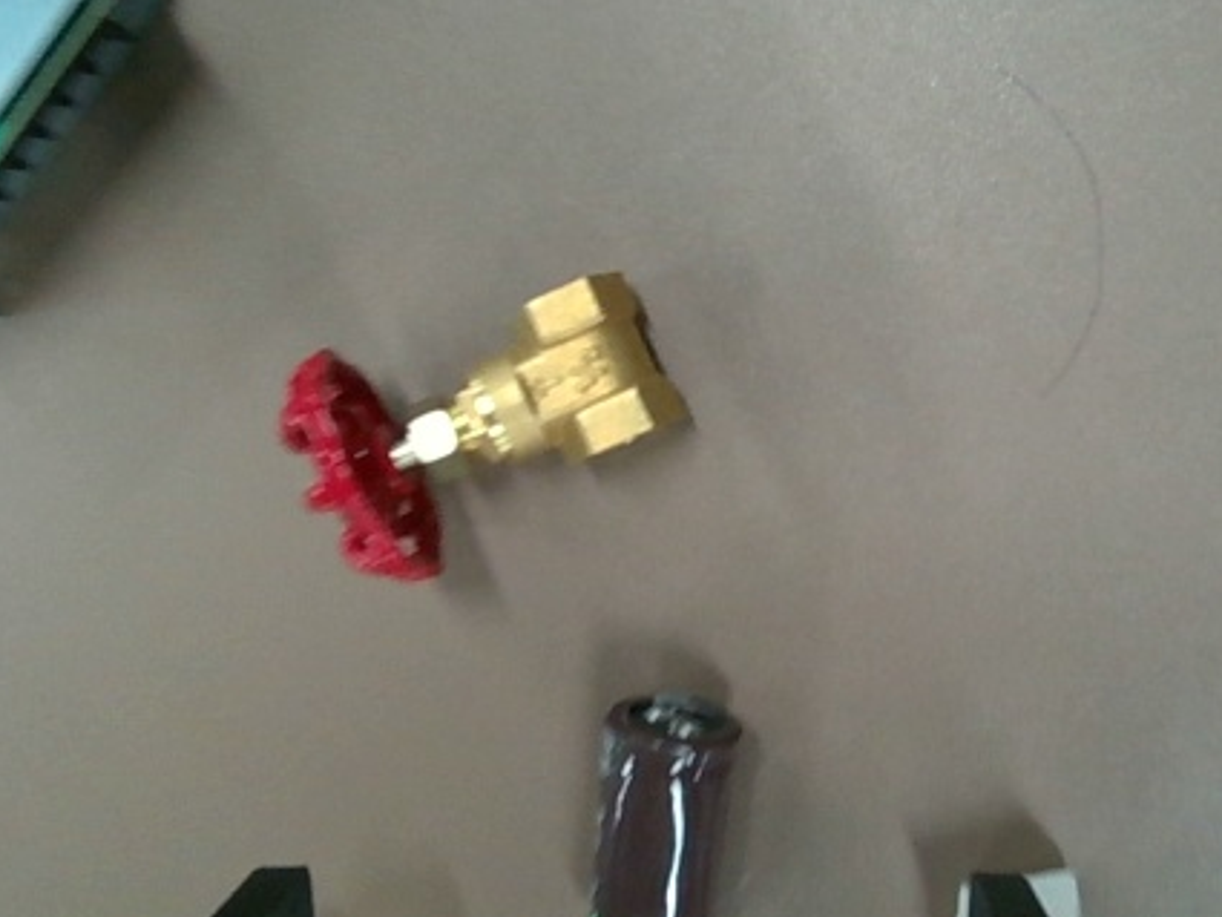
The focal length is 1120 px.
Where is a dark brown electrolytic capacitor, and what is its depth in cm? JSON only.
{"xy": [665, 751], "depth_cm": 23.4}
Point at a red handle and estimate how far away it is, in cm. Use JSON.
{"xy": [334, 421], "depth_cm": 21.9}
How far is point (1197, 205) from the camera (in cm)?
21.6
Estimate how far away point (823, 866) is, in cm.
25.4
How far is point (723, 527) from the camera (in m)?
0.247
